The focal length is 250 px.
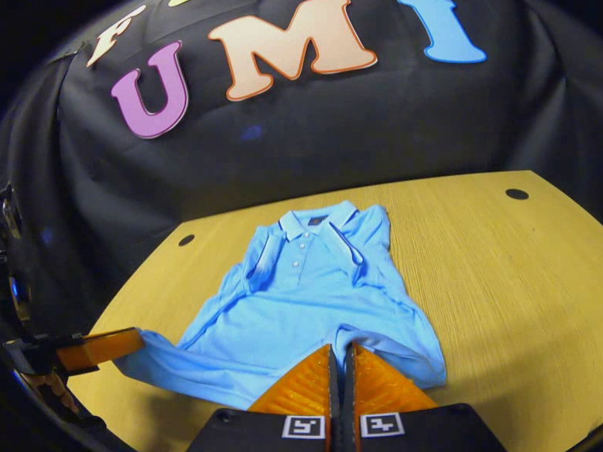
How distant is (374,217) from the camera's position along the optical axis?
1.445 feet

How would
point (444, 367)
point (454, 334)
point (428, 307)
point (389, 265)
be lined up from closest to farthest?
point (444, 367), point (454, 334), point (428, 307), point (389, 265)

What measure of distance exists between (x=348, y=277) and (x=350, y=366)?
9.51 inches

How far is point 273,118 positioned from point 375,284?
471 mm

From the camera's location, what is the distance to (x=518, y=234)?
0.974 feet

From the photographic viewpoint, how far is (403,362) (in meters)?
0.138

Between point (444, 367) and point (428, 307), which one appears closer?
point (444, 367)

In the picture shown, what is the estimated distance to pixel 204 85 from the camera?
489 mm

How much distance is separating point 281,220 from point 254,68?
42.4cm

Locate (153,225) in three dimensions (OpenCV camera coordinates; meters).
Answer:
(-0.512, -0.012, 0.733)

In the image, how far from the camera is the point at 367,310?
28.0cm

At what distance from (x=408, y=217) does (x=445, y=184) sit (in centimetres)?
18.1

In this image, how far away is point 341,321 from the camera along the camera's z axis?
0.919 ft

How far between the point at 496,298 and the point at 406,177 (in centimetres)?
42.6

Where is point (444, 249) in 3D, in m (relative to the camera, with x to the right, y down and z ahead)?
(0.222, 0.039, 0.333)

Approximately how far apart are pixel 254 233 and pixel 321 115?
339mm

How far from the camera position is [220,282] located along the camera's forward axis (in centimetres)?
43.4

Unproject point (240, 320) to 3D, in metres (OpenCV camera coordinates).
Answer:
(-0.095, 0.154, 0.330)

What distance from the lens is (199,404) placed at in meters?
0.209

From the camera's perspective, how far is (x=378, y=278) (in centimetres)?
30.6

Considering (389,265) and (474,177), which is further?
(474,177)

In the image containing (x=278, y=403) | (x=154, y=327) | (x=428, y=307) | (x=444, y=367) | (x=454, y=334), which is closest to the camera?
(x=278, y=403)

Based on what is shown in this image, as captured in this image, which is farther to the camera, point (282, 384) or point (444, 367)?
point (444, 367)
